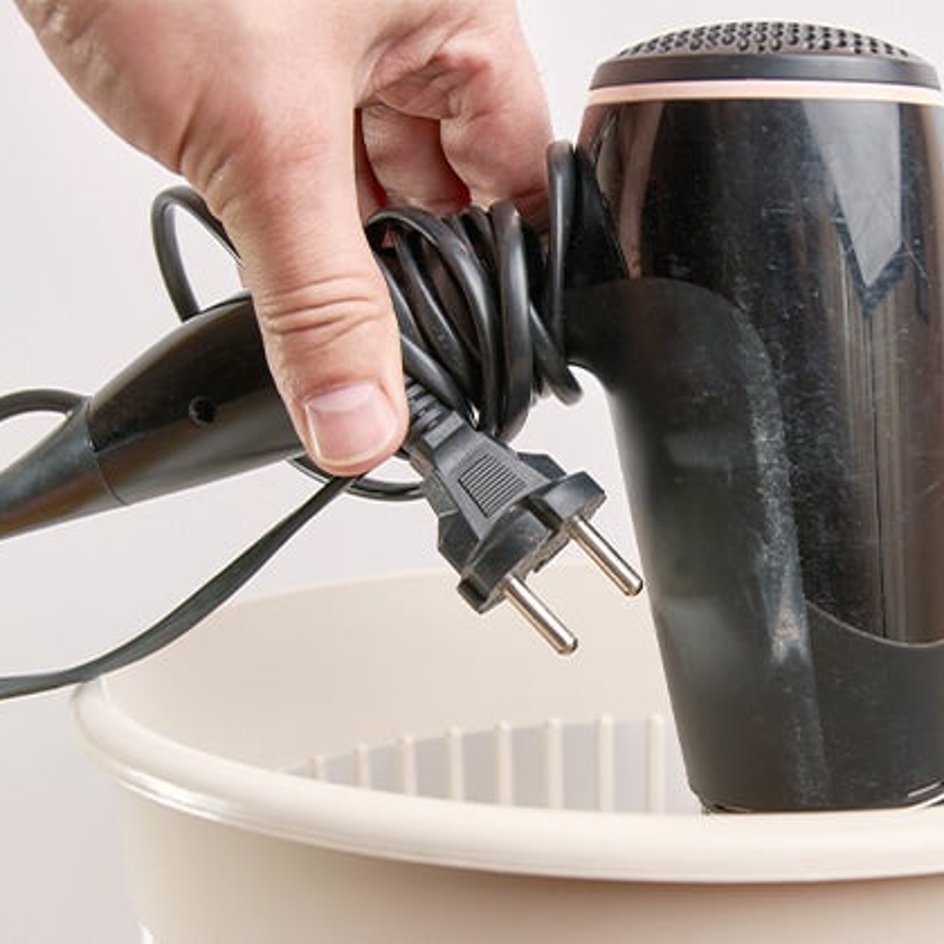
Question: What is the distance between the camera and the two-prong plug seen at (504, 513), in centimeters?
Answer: 46.4cm

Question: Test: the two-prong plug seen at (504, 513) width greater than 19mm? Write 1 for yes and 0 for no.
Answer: 1

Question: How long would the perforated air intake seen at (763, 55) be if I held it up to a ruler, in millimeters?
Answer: 73mm

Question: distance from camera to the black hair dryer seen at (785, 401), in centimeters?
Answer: 49.4cm

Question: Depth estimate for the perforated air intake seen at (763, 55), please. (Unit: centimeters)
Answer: 48.4cm

